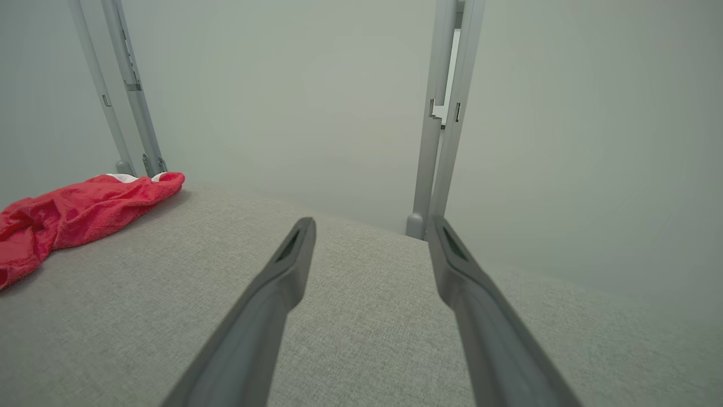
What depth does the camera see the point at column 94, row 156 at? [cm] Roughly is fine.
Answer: 90 cm
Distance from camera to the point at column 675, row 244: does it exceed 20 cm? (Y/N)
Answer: Y
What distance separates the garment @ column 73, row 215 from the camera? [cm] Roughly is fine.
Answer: 31 cm
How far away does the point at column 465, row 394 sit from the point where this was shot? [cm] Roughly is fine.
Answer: 18 cm
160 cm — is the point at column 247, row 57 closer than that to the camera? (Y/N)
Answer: Y
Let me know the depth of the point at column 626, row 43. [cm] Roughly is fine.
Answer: 40 cm
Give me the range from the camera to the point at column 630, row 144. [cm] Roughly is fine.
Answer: 44 cm
